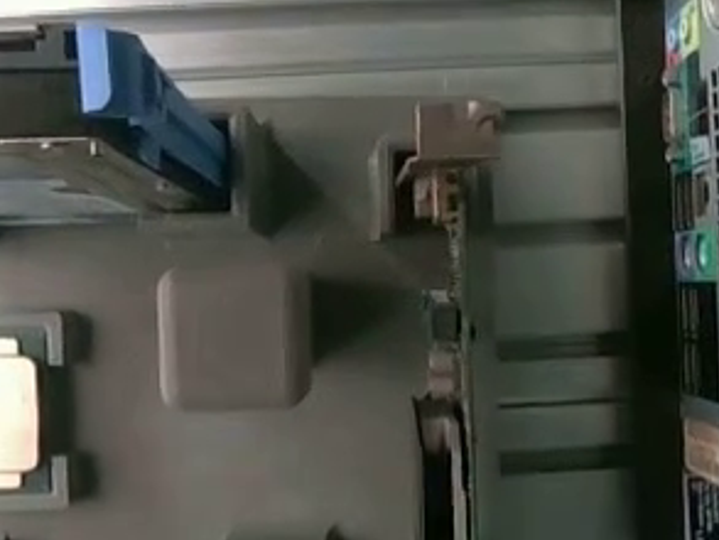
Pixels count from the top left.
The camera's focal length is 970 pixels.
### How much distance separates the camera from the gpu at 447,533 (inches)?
Roughly 10.0 in.

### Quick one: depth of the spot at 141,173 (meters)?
Roughly 0.221 m.

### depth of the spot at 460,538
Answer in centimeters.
Roughly 25.3 cm.

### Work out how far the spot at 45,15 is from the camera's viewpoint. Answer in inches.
Roughly 13.6 in.

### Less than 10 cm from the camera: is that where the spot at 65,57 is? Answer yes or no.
No.

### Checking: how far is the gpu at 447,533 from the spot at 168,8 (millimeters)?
Roughly 205 mm.

